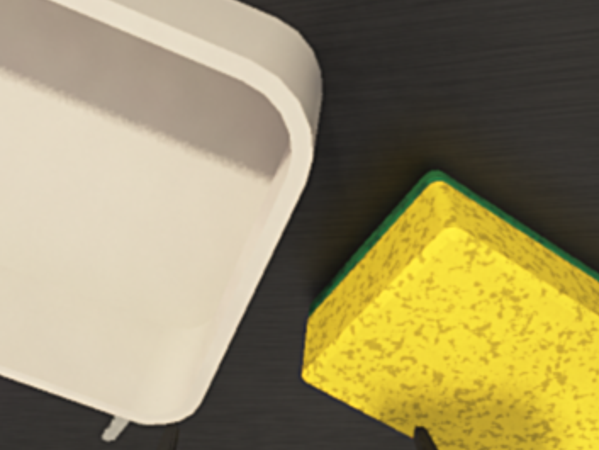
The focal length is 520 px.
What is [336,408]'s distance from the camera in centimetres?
20.2

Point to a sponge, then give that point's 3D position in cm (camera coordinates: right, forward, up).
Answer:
(508,350), at (5.3, 13.5, -3.2)

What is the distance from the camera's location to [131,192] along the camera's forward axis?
0.510 feet

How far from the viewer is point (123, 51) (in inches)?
5.26

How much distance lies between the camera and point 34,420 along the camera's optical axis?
22.4 centimetres

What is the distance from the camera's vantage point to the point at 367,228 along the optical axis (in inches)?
6.25

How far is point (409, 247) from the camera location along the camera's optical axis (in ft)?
0.431

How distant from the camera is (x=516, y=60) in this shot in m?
0.131
